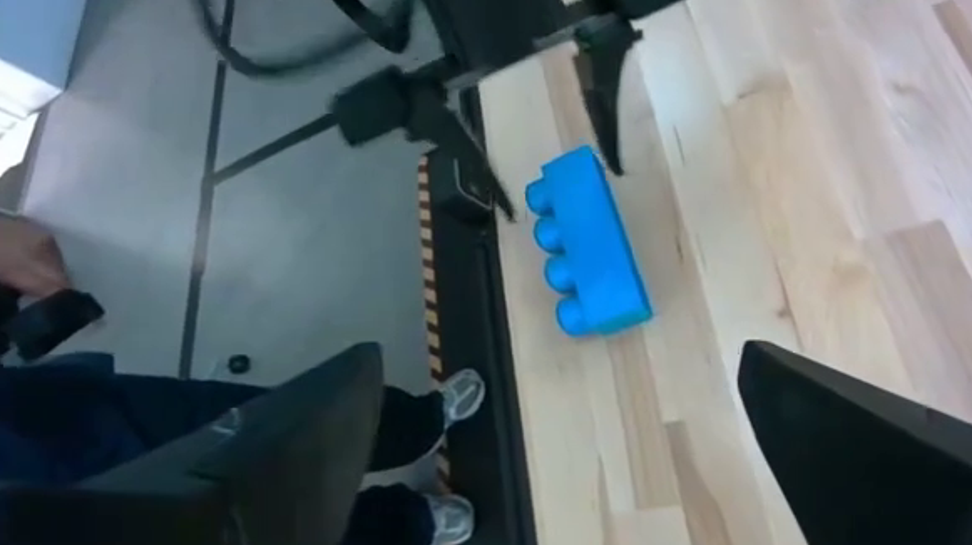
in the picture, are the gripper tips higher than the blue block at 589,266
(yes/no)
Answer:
No.
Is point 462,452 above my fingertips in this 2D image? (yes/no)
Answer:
No.
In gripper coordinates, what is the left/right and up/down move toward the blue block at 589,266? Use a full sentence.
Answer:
In the gripper frame, pointing the fingers straight at the blue block at 589,266 calls for a shift of 1.3 inches to the right and 2.5 inches down.
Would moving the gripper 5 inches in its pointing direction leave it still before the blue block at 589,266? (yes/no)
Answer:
yes
